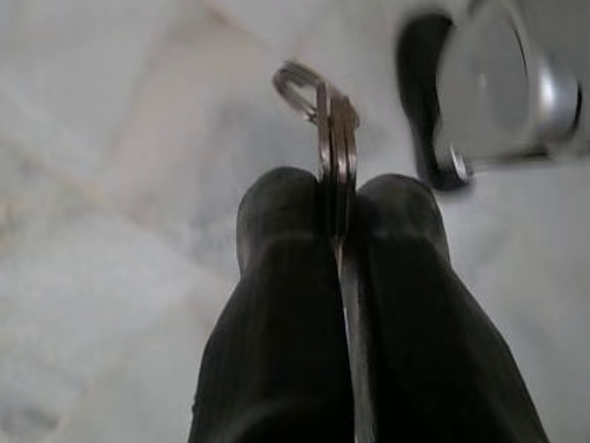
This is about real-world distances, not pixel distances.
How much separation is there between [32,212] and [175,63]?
243mm

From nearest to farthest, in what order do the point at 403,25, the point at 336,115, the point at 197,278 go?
the point at 336,115
the point at 403,25
the point at 197,278

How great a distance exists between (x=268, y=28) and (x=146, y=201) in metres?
0.235

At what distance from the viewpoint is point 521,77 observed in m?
0.234

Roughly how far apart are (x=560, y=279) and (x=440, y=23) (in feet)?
1.102

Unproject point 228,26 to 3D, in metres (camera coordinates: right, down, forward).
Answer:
(-0.068, -0.201, 0.561)

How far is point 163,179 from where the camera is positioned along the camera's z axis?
0.617 meters

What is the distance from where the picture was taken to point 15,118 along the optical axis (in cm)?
60.1

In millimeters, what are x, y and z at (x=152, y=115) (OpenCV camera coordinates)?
(-155, -115, 597)

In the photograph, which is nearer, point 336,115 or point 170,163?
point 336,115

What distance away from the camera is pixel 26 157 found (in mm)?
616

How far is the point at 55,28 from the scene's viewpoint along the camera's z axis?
57.4cm

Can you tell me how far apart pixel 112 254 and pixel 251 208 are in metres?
0.600

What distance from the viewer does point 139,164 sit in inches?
24.11

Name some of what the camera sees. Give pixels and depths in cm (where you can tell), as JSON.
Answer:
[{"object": "keys", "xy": [325, 121]}, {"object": "pale tiled floor", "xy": [30, 129], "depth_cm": 60.7}]

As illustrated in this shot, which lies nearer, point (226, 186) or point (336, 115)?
point (336, 115)

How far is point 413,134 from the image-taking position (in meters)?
0.597

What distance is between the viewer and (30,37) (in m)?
0.579
